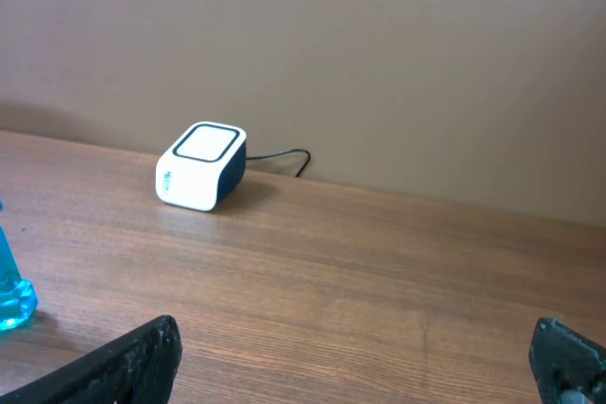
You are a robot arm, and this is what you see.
Q: Looking down from my wrist, is the blue bottle off to my left? (Y/N)
A: Y
Q: What is the remaining forward travel for the fingers to reach the blue bottle (mm)?
A: 152 millimeters
